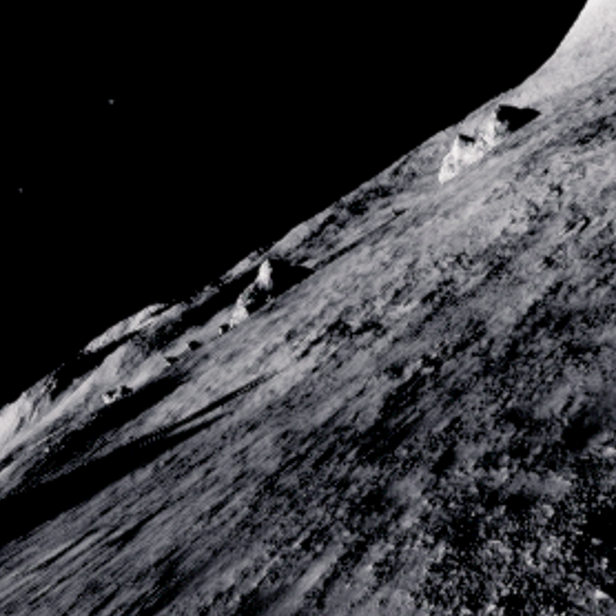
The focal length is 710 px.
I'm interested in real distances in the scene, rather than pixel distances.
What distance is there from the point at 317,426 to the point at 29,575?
24.7ft

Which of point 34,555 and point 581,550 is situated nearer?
point 581,550

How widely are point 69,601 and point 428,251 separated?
32575mm

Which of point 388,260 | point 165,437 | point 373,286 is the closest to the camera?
point 165,437

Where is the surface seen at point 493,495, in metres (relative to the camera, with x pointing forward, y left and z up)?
(6.90, -1.91, -1.93)

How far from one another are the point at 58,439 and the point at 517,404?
6098 centimetres

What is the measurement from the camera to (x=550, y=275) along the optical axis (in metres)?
18.1

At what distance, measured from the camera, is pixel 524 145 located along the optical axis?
7502 centimetres

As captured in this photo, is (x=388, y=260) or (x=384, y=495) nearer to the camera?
(x=384, y=495)

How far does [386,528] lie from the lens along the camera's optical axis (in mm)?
7584

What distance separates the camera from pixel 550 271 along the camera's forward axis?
18708 millimetres

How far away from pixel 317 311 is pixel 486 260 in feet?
76.7

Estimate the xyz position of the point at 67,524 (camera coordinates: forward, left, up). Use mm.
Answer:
(22029, 7185, -6698)

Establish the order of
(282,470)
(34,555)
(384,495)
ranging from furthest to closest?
(34,555) > (282,470) > (384,495)

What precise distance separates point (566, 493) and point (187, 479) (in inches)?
537

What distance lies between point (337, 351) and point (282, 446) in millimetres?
12491

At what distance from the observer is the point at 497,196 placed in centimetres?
4583

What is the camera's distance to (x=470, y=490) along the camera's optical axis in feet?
24.1

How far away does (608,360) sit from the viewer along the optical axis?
9.22 m

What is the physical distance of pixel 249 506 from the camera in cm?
1195

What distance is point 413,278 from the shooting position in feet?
116

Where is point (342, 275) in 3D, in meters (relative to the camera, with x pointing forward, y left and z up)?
(65.39, -3.49, 2.59)
